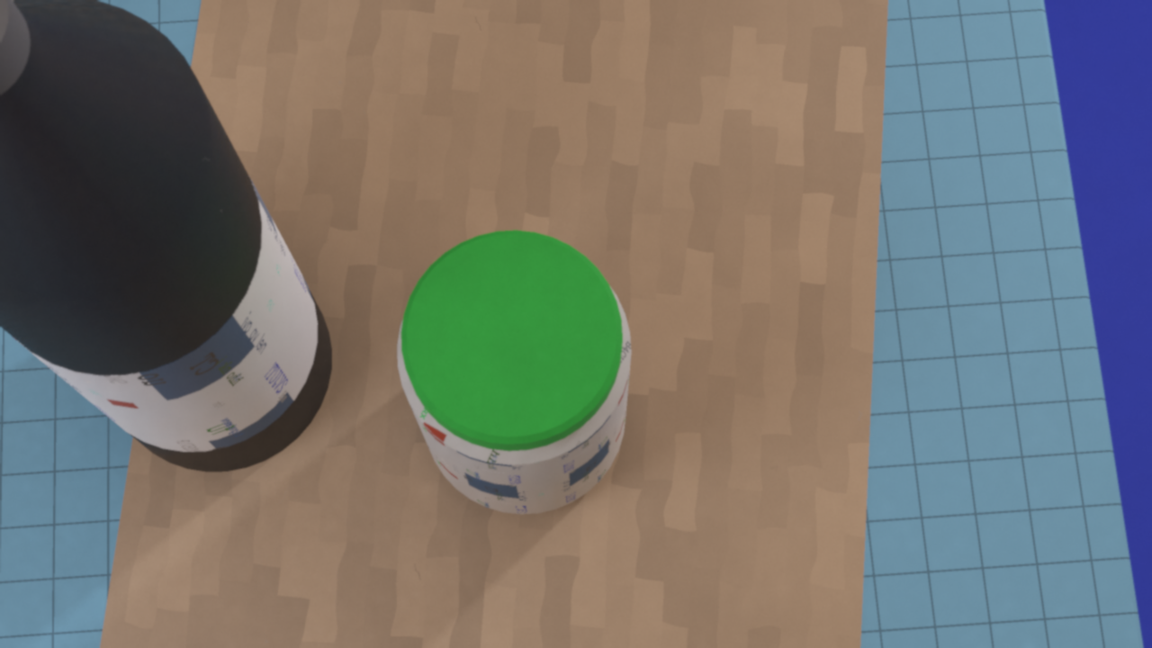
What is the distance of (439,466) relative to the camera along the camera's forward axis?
663 mm

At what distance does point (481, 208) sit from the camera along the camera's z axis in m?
0.712

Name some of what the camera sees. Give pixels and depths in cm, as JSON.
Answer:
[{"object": "jar", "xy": [517, 370], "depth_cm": 56.6}]

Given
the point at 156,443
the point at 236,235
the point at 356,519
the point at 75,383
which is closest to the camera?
the point at 236,235

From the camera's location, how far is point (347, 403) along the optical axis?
0.691m

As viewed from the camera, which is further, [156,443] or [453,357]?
[156,443]

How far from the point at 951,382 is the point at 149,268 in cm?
34.6

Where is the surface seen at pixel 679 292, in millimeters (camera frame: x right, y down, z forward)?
(41, -12, 702)

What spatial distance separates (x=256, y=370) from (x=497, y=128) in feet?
0.581

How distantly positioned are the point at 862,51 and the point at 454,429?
0.271m

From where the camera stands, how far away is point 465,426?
561mm

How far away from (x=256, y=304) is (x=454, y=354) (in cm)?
6.5

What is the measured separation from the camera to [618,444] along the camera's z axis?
665 millimetres

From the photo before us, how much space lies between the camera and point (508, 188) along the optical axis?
714 millimetres

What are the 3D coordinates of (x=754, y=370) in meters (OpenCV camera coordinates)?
(0.070, 0.018, 0.693)

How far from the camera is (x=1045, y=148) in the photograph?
71.8cm

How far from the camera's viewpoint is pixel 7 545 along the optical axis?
0.677 metres

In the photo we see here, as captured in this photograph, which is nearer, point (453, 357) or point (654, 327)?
point (453, 357)
